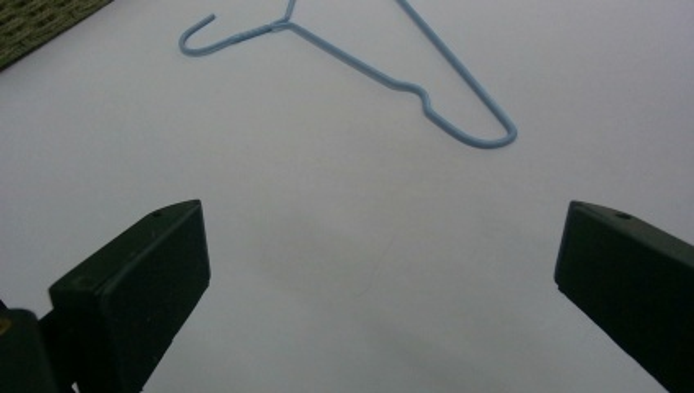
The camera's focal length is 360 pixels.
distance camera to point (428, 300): 17.4 cm
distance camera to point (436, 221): 19.6 cm
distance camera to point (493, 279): 17.5 cm
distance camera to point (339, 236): 19.9 cm
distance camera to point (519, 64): 25.4 cm
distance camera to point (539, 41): 26.3 cm
